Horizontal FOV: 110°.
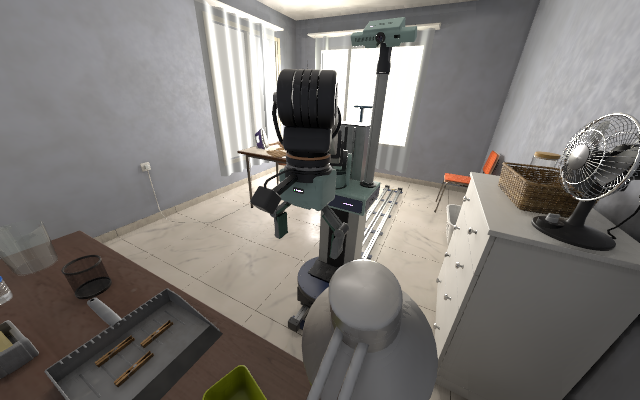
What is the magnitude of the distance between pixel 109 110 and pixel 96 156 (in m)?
0.421

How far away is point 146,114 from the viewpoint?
7.427ft

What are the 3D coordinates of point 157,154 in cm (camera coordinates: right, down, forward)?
(-173.9, -48.7, 243.6)

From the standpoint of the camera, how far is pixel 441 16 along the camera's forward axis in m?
3.054

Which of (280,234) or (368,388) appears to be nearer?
(368,388)

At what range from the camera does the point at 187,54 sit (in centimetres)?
248.1

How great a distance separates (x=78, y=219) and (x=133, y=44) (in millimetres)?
1631

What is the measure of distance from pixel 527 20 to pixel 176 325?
4333 mm

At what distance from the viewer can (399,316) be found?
155mm

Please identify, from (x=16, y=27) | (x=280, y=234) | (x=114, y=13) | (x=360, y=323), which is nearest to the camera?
(x=360, y=323)

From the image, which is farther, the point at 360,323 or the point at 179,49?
the point at 179,49

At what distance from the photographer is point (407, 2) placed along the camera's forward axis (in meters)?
2.996

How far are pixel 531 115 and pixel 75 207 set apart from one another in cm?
406.3

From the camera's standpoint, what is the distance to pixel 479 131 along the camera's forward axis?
331.5 cm

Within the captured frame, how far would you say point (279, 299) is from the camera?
165.8cm

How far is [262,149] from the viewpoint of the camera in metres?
2.714

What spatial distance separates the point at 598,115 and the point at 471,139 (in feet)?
8.019

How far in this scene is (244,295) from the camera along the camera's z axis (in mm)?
1679

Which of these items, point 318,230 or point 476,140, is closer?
point 318,230

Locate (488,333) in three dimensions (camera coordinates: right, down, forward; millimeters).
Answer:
(717, 568, 968)

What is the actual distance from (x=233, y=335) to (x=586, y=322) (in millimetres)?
1166

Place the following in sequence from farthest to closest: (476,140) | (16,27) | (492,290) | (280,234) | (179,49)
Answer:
(476,140) > (179,49) > (16,27) > (492,290) > (280,234)

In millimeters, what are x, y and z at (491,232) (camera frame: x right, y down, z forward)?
(612, 116, 812)
